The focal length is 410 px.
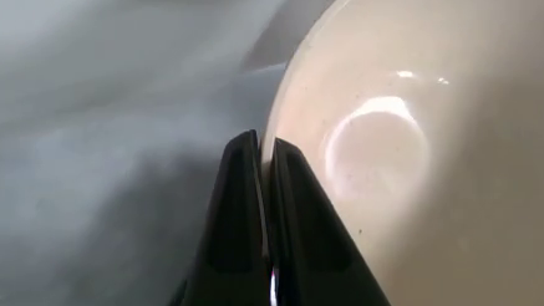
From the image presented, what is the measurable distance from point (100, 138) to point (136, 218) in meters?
0.142

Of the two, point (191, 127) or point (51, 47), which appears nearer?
point (51, 47)

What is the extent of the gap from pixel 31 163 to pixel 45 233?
4.40 inches

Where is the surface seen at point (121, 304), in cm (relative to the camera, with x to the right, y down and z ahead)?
(-24.5, 24.5, 62.6)

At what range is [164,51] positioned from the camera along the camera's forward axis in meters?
0.340

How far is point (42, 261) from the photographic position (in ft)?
1.952

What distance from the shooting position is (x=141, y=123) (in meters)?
0.653

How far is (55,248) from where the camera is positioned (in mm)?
602

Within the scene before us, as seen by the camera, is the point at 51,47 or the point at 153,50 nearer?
the point at 51,47

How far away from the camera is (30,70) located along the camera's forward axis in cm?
27.9

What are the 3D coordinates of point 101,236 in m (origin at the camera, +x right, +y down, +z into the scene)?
(-0.275, 0.135, 0.624)

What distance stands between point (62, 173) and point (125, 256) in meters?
0.167

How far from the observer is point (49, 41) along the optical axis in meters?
0.250

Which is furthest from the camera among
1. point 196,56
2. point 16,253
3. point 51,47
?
point 16,253

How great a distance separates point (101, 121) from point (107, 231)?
0.590 feet

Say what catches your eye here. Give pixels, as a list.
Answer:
- large bowl [458,153]

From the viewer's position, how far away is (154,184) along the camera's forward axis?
65.3 centimetres

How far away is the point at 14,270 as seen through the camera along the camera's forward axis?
58.1 cm
